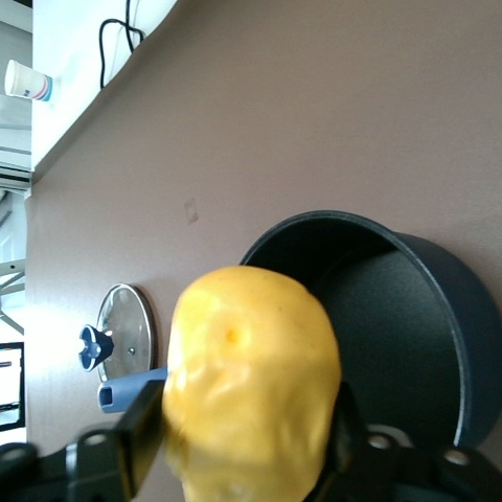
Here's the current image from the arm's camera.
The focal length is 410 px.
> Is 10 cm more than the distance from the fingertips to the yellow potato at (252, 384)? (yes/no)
Yes
